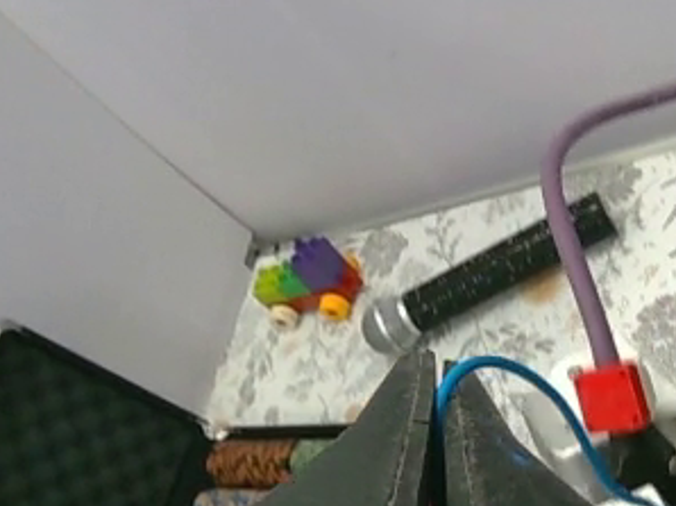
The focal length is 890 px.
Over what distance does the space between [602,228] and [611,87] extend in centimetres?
13.3

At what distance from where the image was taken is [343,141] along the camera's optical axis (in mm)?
871

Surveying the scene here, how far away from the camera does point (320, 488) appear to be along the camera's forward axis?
0.09 meters

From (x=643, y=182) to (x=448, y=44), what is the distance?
0.20 m

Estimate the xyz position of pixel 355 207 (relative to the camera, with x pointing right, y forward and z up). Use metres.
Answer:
(0.020, 0.951, 0.048)

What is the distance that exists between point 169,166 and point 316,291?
0.23 m

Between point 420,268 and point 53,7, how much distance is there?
398mm

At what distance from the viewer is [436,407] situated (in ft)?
0.41

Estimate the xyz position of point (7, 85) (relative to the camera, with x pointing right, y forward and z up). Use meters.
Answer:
(-0.288, 0.827, 0.148)

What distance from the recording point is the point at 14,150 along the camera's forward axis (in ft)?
2.69

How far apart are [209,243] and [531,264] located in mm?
402

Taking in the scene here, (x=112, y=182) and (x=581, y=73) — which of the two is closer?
(x=581, y=73)

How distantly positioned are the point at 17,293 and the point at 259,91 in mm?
277

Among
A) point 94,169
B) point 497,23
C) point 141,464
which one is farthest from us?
point 94,169

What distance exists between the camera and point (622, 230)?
704mm

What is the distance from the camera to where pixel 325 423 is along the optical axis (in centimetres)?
78.5

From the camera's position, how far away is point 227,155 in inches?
36.47

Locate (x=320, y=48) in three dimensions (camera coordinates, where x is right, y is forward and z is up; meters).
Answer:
(-0.013, 0.784, 0.177)

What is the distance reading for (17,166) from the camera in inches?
32.27

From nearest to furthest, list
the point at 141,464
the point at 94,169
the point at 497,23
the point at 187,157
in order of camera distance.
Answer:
the point at 497,23 < the point at 141,464 < the point at 94,169 < the point at 187,157

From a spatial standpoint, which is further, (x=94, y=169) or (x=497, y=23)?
(x=94, y=169)

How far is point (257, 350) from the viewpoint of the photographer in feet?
2.97
